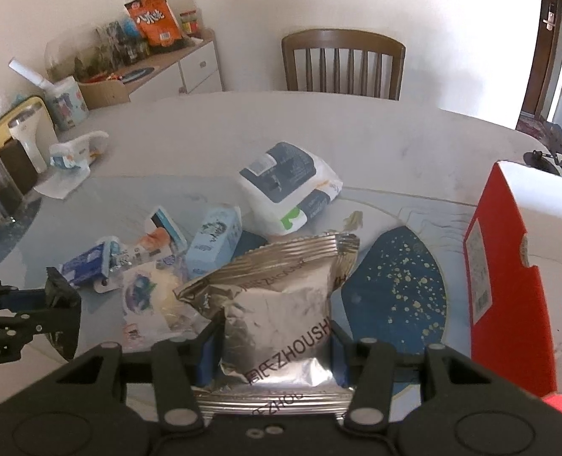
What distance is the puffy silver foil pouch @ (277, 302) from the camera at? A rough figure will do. about 12 centimetres
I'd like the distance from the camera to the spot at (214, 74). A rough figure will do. about 118 centimetres
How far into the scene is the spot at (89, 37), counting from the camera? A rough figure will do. about 80 centimetres
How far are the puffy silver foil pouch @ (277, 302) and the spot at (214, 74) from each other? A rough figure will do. about 129 centimetres
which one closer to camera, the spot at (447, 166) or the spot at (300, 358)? the spot at (300, 358)
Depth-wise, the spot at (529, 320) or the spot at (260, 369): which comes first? the spot at (260, 369)
